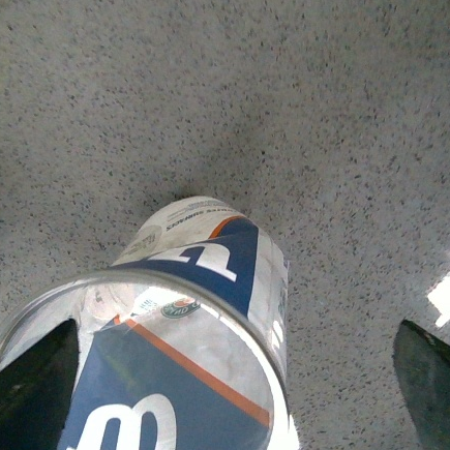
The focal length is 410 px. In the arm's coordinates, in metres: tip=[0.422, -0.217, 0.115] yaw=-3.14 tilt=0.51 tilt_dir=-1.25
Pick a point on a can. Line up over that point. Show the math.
Can: pixel (182, 285)
Going straight down, the gripper lands at: (231, 336)
Offset right in the image ≈ -0.012 m
Offset up in the image ≈ 0.013 m
Image right, in the arm's axes = (cos(yaw), sin(yaw)) = (cos(-3.14), sin(-3.14)) = (-1.000, -0.002)
Image up, in the arm's axes = (-sin(yaw), cos(yaw)) = (0.002, -1.000)
Move = offset right * image right + offset up * image up = -0.012 * (-1.000, -0.002) + 0.013 * (0.002, -1.000) = (0.012, -0.013) m
Target = tip + move = (0.422, -0.217) + (0.012, -0.013) = (0.434, -0.230) m
Distance to move = sqrt(0.012^2 + (-0.013)^2) = 0.018 m
Already lined up (within 0.02 m)? 0.018 < 0.02, so yes
